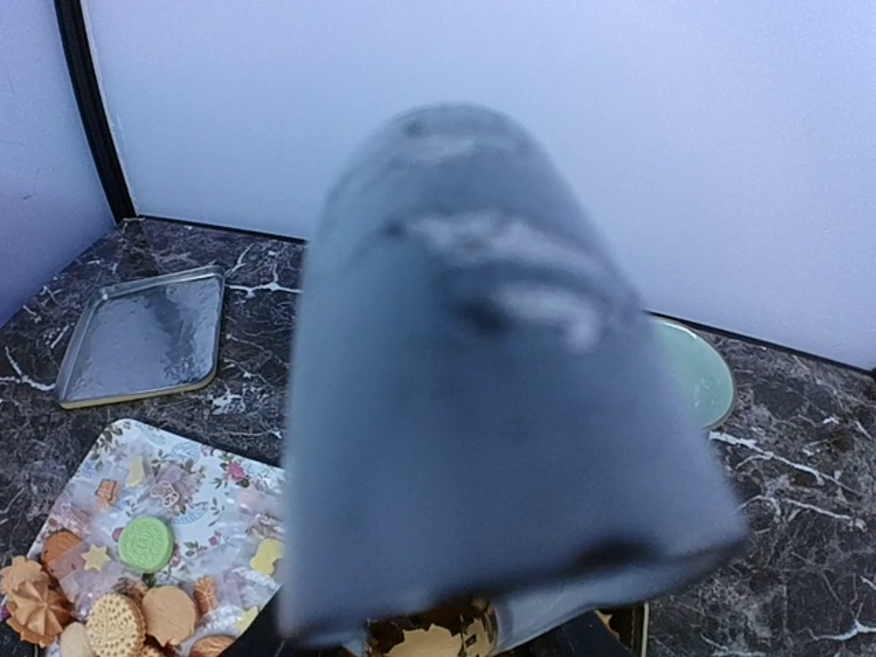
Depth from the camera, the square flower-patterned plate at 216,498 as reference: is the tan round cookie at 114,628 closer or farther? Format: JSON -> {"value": "closer"}
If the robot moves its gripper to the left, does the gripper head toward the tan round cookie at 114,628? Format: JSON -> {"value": true}
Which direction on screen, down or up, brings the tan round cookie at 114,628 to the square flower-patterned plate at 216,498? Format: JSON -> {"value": "up"}
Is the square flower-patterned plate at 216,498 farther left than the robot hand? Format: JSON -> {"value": true}
